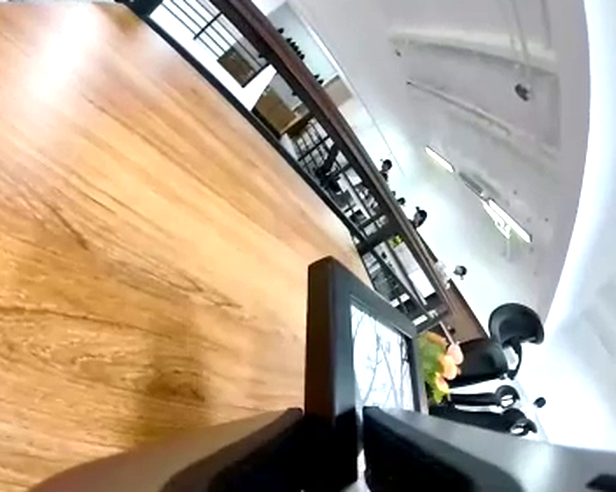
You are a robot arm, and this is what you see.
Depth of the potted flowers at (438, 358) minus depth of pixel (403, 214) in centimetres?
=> -90.5 cm
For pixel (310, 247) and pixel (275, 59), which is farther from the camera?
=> Pixel (275, 59)
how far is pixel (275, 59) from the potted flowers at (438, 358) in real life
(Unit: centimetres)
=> 85.4 cm
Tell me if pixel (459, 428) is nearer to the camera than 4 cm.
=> No
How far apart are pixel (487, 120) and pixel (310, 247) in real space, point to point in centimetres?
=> 470.0 cm
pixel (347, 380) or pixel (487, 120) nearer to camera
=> Pixel (347, 380)
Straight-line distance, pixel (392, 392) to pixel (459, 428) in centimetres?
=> 5.5 cm
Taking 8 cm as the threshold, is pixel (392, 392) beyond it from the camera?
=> Yes
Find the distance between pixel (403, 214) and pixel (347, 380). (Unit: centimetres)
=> 122.3 cm
